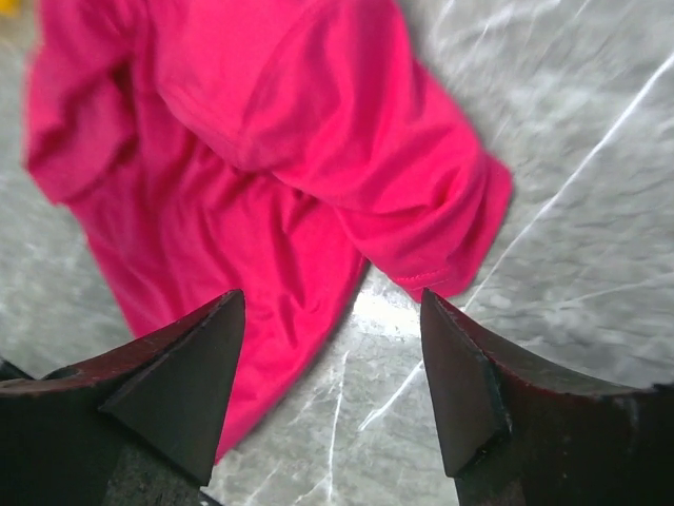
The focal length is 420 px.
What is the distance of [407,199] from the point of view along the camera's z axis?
0.688 feet

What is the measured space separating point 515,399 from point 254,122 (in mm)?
197

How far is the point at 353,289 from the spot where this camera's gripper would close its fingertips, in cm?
9.5

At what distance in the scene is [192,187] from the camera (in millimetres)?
294

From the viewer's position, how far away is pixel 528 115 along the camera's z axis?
0.676 ft

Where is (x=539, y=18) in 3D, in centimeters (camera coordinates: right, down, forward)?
(9.6, -11.5, 20.2)

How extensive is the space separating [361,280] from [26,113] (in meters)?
0.29

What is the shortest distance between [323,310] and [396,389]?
6.2cm

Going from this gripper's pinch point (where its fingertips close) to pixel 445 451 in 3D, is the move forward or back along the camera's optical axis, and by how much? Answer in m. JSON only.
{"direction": "back", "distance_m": 0.037}

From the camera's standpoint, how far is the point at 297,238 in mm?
263

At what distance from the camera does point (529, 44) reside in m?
0.20

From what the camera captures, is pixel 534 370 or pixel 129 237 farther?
pixel 129 237

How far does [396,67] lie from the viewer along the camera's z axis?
8.14 inches

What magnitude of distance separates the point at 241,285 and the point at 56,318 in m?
0.22

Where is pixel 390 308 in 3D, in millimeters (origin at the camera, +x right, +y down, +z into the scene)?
(26, 33, 241)

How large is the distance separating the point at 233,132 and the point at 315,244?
80mm

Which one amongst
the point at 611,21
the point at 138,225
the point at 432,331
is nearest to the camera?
the point at 432,331

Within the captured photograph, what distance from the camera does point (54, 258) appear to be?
37.3 cm

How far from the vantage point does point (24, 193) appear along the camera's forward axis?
0.39 m

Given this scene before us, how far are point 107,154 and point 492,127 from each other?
0.28m

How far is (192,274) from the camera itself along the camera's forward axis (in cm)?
29.0

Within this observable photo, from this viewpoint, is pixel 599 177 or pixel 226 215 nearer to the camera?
pixel 599 177

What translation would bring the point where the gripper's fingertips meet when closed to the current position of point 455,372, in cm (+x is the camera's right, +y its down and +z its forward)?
(3.2, 1.2, -4.7)

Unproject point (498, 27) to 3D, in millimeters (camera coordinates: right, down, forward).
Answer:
(79, -114, 210)

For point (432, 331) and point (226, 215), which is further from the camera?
point (226, 215)

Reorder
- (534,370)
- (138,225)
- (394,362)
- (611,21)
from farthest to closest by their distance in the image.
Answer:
(138,225)
(394,362)
(611,21)
(534,370)

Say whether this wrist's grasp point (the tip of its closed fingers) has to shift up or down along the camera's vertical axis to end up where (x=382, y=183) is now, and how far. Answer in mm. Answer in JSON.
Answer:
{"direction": "up", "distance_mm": 53}
